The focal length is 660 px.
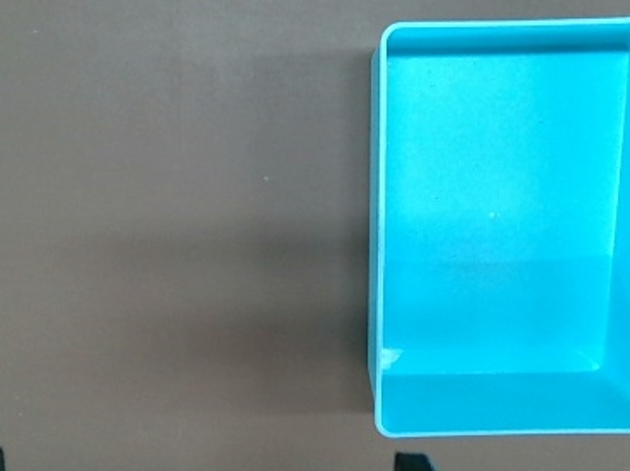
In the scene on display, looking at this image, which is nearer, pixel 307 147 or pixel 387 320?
pixel 307 147

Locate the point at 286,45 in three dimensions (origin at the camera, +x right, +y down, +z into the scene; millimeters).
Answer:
(-25, -163, 562)

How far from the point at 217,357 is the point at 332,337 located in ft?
0.360

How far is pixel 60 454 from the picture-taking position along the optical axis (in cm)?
62.1

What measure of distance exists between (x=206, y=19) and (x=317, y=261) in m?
0.233

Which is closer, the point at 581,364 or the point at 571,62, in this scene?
the point at 571,62

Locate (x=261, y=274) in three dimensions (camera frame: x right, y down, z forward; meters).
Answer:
(-0.050, 0.036, 0.600)

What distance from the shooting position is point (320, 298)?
60.8 cm

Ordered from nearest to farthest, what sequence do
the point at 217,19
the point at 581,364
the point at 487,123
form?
the point at 217,19 < the point at 487,123 < the point at 581,364

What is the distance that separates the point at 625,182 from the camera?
600 mm

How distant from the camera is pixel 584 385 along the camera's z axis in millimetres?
620

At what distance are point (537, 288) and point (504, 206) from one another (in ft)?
0.272

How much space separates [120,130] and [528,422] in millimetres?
421

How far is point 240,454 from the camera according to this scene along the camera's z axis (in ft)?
2.077

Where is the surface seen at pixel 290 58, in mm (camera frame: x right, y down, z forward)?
(-22, -152, 565)

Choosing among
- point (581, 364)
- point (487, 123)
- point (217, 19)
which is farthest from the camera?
point (581, 364)

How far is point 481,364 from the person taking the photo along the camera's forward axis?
0.633 meters

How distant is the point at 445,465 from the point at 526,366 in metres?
0.123

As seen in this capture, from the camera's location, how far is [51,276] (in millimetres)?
587

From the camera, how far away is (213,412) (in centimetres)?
62.3

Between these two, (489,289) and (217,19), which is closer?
(217,19)

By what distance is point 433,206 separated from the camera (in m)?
0.601

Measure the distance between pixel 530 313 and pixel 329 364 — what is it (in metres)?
0.190
